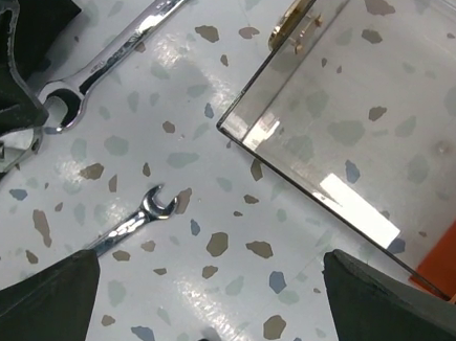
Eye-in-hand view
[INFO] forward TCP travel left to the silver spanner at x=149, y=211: 4 inches
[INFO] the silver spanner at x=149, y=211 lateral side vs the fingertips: left
